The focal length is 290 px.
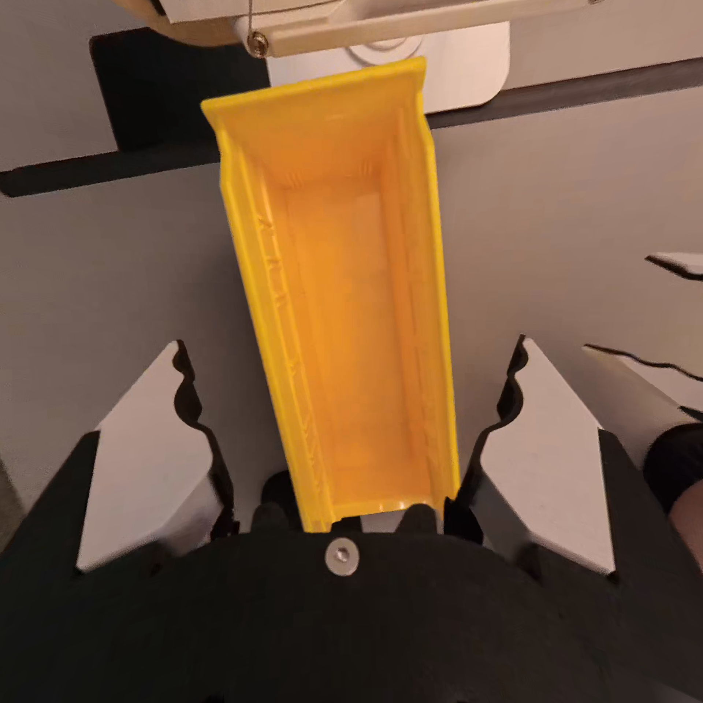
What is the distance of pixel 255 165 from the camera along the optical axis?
18.4cm

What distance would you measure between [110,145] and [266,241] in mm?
264

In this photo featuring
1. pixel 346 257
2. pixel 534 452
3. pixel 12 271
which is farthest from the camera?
pixel 12 271

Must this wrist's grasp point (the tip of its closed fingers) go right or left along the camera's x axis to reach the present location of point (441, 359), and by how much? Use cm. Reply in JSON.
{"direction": "right", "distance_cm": 5.4}

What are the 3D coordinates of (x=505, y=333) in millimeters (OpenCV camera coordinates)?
(181, -21, 346)

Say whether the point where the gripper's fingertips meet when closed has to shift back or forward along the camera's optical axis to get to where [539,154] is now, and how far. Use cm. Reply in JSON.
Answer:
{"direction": "forward", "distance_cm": 14.7}

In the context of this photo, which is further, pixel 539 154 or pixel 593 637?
pixel 539 154

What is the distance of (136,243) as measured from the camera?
0.323 m

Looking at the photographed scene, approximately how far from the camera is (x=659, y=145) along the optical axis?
29.6 cm

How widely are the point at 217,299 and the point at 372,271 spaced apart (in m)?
0.188

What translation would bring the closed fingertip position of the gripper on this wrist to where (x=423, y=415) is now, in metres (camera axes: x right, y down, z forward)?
(0.056, 0.064, 0.076)

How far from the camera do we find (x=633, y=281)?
1.081ft

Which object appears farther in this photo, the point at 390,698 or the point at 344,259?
the point at 344,259

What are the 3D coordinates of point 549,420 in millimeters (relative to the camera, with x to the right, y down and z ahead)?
(54, 19, 81)

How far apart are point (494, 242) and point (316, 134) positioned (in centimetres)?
23.1

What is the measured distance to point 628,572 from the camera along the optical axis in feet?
0.169

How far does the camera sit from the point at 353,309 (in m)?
0.272

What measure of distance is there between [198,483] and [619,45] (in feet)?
1.560

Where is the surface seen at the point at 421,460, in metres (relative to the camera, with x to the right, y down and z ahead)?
(0.061, 0.096, 0.259)

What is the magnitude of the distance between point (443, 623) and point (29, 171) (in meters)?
0.492

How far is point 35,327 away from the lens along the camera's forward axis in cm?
34.6

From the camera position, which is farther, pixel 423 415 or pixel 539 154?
pixel 539 154

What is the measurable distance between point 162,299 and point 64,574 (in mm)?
346

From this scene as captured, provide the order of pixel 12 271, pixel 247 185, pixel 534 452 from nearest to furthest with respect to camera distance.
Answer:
pixel 534 452 → pixel 247 185 → pixel 12 271

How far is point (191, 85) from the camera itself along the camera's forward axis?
288mm

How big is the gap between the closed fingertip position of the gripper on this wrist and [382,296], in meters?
0.124

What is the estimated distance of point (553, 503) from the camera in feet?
0.202
